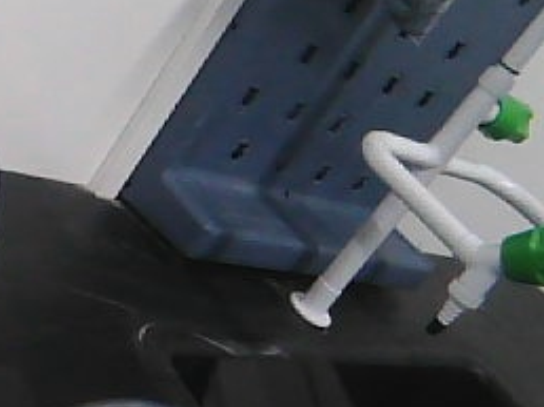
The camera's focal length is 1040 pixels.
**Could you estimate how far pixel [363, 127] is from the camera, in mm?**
1085 millimetres

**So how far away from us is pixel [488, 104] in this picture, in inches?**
36.1 inches

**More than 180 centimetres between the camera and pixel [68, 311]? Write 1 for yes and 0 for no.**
0

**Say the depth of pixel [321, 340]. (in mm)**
974 millimetres

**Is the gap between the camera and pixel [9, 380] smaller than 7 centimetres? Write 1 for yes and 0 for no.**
0

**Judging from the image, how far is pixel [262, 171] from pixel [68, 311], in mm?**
340 millimetres

